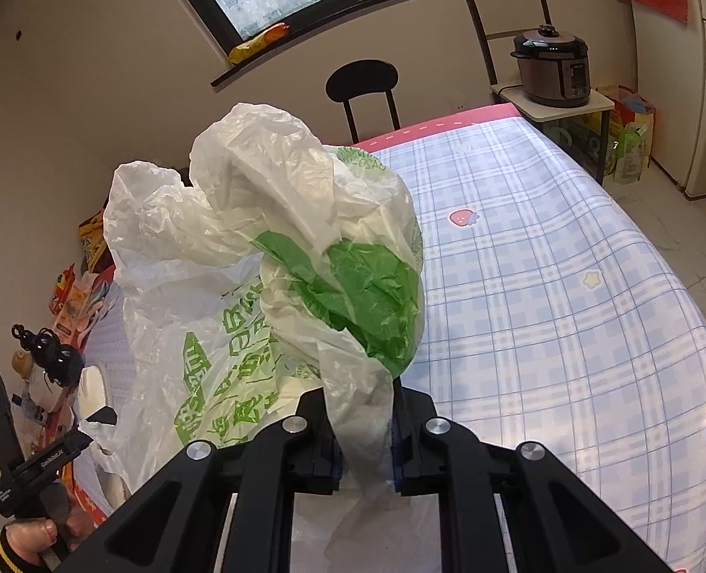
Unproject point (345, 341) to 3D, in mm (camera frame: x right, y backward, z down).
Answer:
(-2, -85, 15)

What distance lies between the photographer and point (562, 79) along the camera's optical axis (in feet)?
2.204

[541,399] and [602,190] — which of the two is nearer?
[541,399]

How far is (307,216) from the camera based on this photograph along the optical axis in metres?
0.093

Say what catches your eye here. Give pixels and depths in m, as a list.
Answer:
- black chair [362,83]: 0.795 m
- crumpled plastic bag [283,272]: 0.097 m

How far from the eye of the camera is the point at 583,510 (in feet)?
0.130

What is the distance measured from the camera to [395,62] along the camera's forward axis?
3.262ft

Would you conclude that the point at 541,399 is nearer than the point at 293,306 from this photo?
No

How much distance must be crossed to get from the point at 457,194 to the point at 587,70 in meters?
0.943

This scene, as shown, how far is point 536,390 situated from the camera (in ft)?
0.605

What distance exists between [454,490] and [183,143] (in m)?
1.547

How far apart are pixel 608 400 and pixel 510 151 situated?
0.304 meters

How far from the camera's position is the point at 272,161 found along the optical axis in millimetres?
98

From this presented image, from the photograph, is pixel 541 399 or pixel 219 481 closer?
pixel 219 481

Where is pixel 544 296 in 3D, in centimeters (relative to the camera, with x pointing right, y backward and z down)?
(15.3, -21.9, 0.8)

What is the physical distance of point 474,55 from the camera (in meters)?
0.947

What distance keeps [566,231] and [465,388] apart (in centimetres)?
16.7

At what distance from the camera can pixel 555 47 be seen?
0.603 metres
